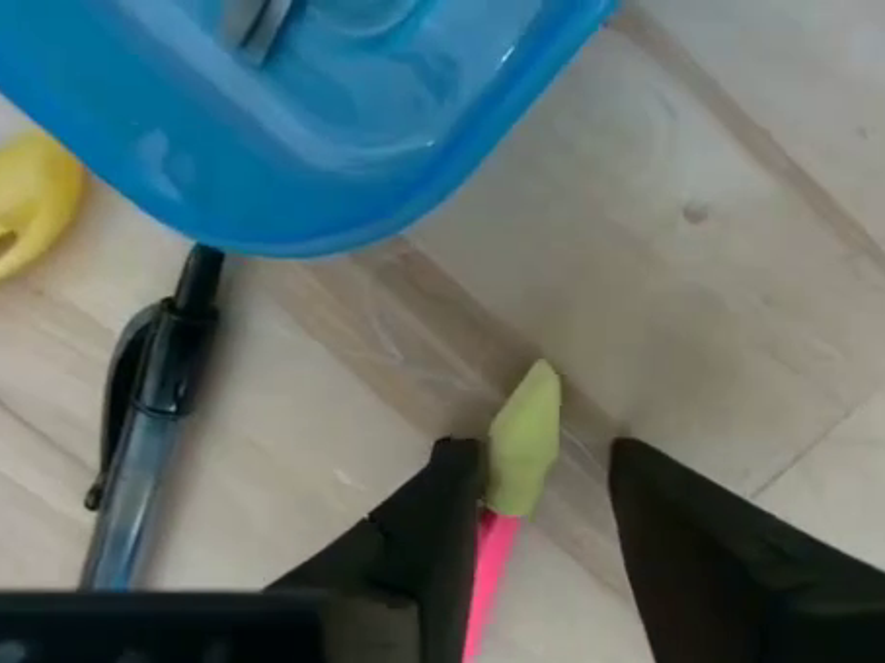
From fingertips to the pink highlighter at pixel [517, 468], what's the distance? 15 millimetres.
